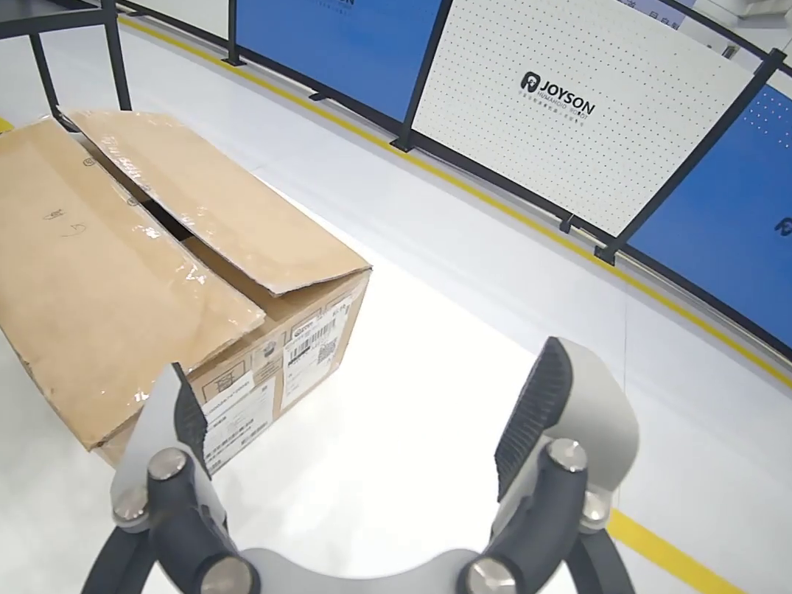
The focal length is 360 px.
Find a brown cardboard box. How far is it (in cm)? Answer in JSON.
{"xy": [118, 253], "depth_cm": 25.2}
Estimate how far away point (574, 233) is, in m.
2.117
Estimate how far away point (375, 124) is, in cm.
227.2
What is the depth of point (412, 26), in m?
1.871
